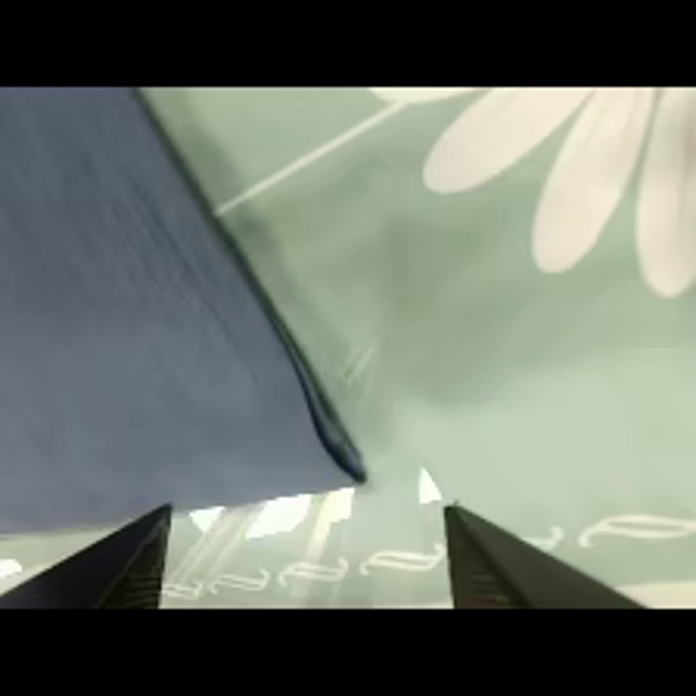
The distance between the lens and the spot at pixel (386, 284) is 0.18 m.
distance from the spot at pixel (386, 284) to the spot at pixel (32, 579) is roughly 0.11 m
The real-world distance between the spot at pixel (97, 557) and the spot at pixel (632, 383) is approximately 0.13 m.
